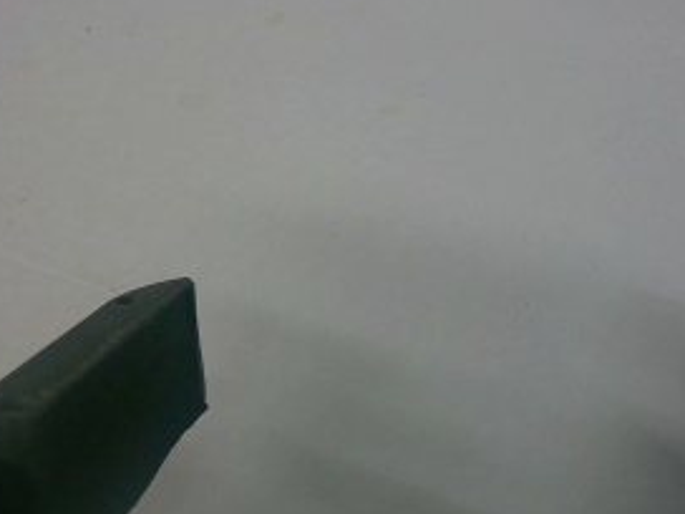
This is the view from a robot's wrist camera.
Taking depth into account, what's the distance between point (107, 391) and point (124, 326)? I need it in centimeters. 0.9cm
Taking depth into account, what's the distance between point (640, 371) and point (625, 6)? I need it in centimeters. 12.7cm
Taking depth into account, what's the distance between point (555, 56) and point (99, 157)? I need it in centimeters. 13.6cm
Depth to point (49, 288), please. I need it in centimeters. 13.9cm
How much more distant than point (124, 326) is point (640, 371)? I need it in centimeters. 3.4cm
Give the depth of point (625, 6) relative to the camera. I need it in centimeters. 16.9cm
